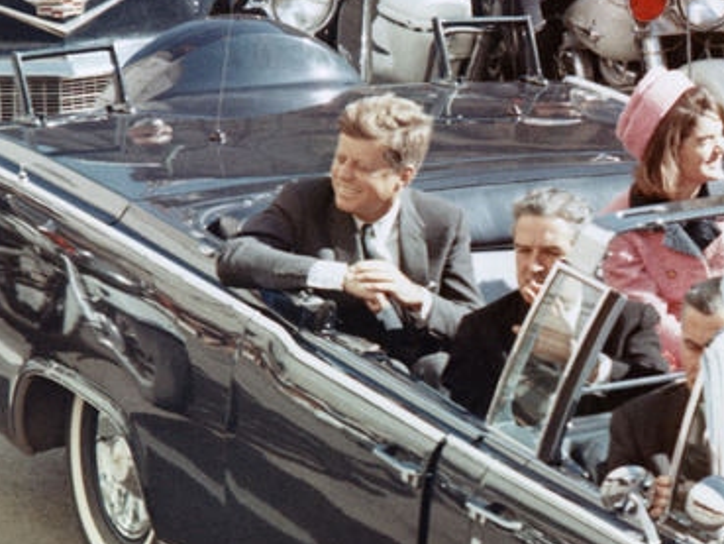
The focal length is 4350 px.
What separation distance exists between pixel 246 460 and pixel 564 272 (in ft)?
4.82

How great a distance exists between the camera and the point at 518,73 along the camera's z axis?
1489 centimetres

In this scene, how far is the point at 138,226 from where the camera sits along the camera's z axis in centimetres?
1086

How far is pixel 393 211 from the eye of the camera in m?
10.8

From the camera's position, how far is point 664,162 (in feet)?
34.6

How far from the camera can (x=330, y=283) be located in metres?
9.96

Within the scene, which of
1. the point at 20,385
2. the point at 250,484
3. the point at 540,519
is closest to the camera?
the point at 540,519

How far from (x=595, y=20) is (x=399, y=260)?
7.77 meters

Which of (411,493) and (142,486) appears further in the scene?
(142,486)

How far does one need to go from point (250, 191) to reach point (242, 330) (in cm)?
139

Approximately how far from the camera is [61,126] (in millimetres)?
12547

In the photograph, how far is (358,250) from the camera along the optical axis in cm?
1068

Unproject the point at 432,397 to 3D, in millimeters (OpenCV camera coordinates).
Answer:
(150, 266, 9213)

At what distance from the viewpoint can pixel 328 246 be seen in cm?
1062

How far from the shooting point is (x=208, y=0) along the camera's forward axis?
1776 cm

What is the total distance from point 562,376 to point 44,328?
3.10m

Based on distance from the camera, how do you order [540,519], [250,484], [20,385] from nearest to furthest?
[540,519]
[250,484]
[20,385]

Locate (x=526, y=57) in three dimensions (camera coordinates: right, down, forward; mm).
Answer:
(531, -689, 13994)

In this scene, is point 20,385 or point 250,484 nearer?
point 250,484

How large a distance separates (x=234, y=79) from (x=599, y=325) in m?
5.57

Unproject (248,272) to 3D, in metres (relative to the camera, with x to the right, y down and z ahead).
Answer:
(-0.26, 0.00, 9.94)

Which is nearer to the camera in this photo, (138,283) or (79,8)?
(138,283)

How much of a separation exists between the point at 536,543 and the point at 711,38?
8.99 m
